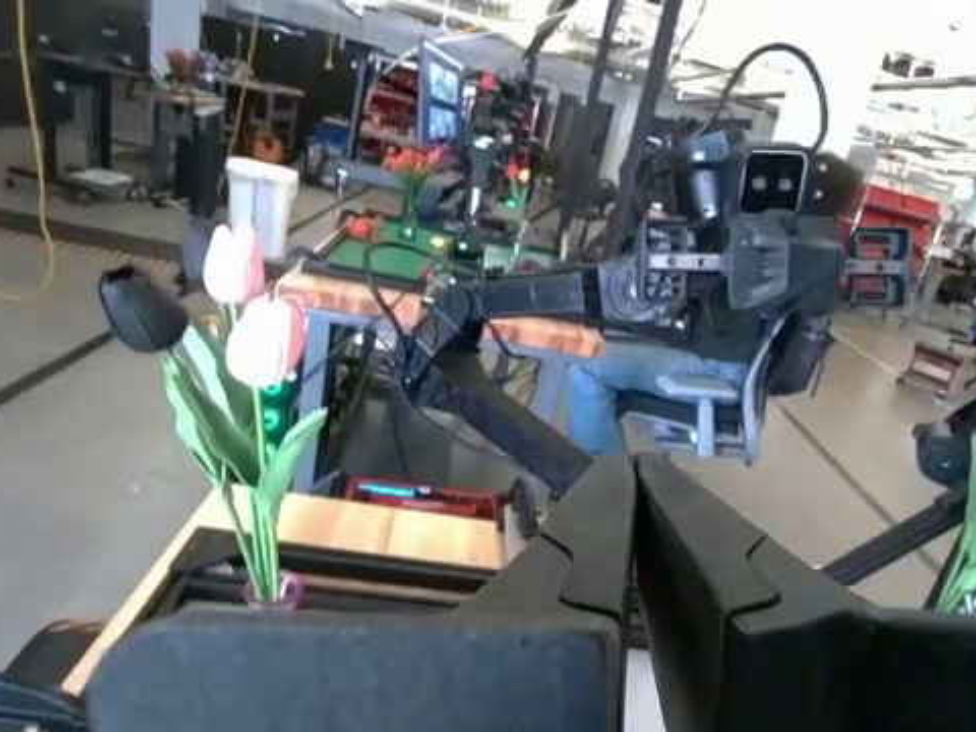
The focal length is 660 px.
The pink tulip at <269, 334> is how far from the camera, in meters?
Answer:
0.305 meters
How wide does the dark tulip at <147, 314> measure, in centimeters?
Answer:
3.2 centimeters
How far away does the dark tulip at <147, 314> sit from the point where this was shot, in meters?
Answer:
0.325 meters
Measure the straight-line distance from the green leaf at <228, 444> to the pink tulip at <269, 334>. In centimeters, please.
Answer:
8.3 centimeters
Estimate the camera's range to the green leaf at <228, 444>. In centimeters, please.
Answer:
34.9 centimeters
